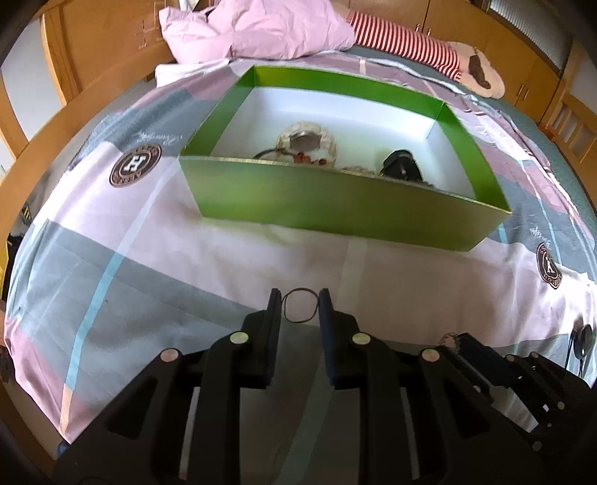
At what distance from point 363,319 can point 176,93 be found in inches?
16.21

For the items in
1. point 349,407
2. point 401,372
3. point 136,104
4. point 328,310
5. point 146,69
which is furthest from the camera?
point 146,69

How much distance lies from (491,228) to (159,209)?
31.9 centimetres

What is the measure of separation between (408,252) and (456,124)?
190 millimetres

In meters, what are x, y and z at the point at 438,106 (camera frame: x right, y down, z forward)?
(0.199, -0.186, 0.243)

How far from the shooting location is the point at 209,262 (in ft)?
0.574

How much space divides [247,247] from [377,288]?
0.356ft

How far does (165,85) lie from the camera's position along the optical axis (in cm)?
30.0

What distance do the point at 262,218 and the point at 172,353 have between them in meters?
0.136

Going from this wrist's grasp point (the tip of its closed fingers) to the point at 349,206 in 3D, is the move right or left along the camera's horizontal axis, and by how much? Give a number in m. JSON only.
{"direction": "right", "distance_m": 0.037}

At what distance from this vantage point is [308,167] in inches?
5.33

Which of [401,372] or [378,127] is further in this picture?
[378,127]

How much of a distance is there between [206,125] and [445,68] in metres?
1.015

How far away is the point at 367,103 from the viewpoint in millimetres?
267

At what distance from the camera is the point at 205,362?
6.5cm

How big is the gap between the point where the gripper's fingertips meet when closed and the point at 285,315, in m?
0.036

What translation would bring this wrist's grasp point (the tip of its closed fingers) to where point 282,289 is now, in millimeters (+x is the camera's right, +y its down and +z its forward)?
(-12, 4, 38)

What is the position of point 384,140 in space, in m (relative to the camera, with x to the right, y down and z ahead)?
(0.117, -0.132, 0.276)

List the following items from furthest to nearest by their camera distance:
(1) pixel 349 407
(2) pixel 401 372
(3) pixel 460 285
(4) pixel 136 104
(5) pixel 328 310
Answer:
(4) pixel 136 104
(3) pixel 460 285
(1) pixel 349 407
(5) pixel 328 310
(2) pixel 401 372

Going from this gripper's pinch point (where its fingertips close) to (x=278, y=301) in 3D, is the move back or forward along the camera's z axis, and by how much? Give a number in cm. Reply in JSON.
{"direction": "back", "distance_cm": 2.1}

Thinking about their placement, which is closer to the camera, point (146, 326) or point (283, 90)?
point (146, 326)

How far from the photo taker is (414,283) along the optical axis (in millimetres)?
175

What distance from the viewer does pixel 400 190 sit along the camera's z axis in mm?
140

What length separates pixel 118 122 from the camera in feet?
0.862

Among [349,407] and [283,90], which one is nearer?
[349,407]

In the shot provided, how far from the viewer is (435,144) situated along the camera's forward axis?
27.0 centimetres

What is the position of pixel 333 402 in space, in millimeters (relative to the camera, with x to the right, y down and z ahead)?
(24, 113, 127)
